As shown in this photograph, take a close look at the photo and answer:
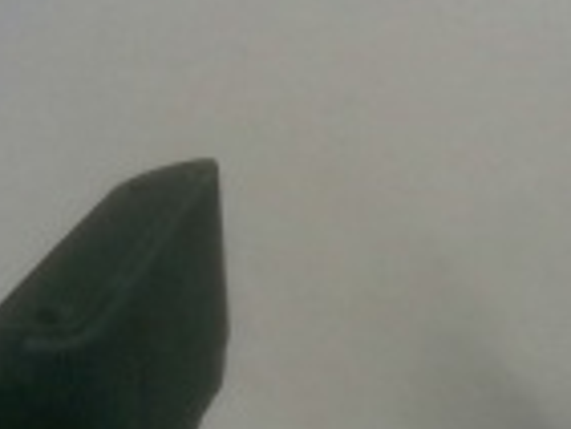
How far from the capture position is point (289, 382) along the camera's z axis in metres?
0.163

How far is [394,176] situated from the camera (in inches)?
7.37

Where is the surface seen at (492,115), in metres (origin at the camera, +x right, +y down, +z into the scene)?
(0.047, -0.022, 0.193)

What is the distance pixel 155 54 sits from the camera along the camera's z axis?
227 mm

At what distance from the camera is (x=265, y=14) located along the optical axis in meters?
0.229

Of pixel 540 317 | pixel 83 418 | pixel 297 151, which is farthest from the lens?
pixel 297 151

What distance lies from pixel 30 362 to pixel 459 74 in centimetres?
15.4

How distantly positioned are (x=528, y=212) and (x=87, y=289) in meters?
0.120

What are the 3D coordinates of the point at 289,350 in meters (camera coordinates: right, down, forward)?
(0.002, 0.025, 0.167)

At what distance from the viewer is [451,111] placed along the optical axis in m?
0.196

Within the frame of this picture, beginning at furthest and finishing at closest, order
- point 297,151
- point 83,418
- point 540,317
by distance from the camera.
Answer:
point 297,151 > point 540,317 > point 83,418

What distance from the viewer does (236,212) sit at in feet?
0.622

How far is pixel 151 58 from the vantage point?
0.742 feet

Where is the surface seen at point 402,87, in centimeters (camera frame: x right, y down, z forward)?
(2.8, -3.0, 20.3)

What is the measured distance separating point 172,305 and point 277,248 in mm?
100

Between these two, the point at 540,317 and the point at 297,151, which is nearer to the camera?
the point at 540,317

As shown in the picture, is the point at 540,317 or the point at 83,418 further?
the point at 540,317

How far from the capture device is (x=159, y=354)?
0.080m

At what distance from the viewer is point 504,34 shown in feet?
0.681
